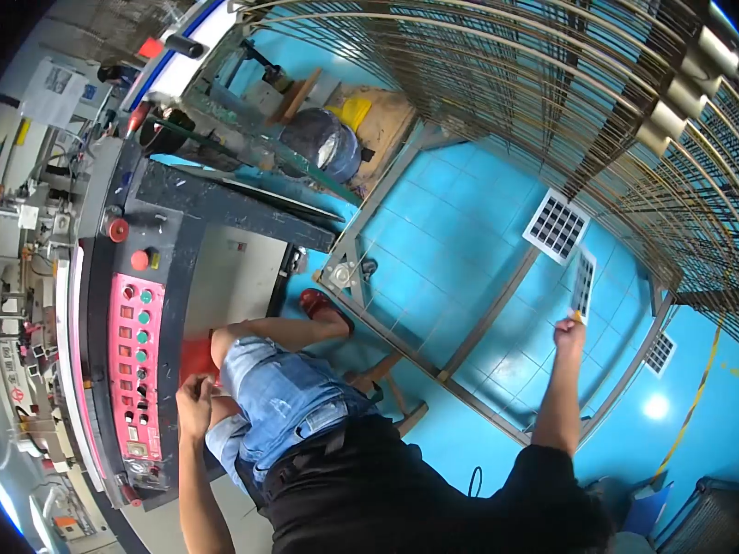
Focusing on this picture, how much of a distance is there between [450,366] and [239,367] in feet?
1.785

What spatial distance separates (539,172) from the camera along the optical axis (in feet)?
2.053

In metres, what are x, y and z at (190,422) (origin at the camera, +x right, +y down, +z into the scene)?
(-0.300, 0.235, 0.352)

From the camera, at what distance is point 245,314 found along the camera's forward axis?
3.103 feet

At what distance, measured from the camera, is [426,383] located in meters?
0.991

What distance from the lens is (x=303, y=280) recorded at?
115.8 cm

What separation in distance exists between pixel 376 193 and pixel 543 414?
774 millimetres

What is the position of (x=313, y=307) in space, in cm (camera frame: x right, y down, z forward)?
(-22.2, 12.1, 110.0)

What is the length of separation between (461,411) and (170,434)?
99.3 cm

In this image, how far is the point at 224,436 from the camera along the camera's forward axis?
1.707 feet

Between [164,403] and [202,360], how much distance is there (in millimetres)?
308

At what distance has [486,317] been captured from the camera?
29.31 inches

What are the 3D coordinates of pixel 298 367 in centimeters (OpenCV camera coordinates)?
(-12.3, 15.4, 45.9)

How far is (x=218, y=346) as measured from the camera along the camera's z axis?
634 millimetres

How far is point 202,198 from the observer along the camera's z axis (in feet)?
1.589

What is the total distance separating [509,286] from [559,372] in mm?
329

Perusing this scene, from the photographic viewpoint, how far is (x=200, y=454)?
33.0cm
